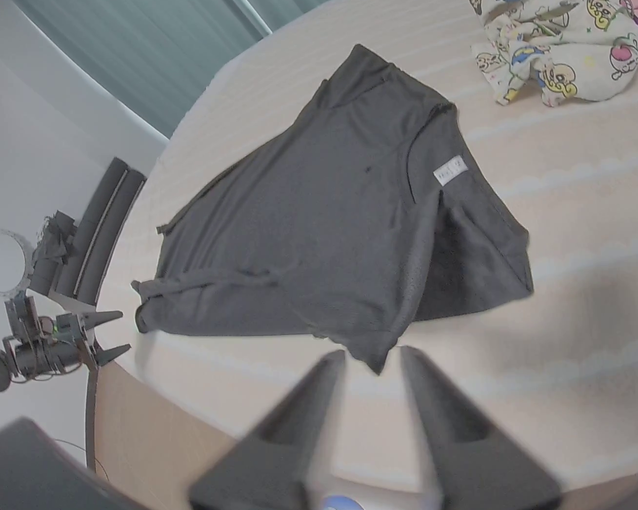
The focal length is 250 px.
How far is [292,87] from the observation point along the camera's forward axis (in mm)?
492

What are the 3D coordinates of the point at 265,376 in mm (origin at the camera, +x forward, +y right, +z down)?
(254, -57, 125)

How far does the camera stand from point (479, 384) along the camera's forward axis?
0.480ft

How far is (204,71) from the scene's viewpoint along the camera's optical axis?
60.51 inches

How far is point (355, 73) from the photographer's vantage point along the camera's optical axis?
329 mm

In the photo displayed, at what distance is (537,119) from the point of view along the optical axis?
6.66 inches

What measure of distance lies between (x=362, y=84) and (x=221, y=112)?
576mm

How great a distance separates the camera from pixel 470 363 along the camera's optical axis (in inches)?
6.09

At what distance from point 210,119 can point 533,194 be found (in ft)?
2.991

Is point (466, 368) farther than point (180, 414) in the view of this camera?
No

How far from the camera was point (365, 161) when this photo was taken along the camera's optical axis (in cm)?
27.4

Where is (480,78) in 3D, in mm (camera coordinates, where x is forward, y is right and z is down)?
(223, 193, -215)

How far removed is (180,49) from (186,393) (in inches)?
81.24

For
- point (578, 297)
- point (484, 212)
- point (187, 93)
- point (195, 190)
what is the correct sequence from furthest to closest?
1. point (187, 93)
2. point (195, 190)
3. point (484, 212)
4. point (578, 297)

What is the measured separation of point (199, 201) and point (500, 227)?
51.5 cm

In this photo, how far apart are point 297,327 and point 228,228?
215 mm

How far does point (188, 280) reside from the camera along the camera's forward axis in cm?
40.5

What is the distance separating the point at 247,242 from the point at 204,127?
63.2 centimetres

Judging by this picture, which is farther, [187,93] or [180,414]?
[187,93]

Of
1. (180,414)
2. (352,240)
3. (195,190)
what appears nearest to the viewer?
(352,240)

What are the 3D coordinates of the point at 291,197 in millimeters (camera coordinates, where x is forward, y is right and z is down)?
(326, -36, -73)

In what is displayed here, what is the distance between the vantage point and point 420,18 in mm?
348

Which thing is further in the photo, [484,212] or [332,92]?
[332,92]
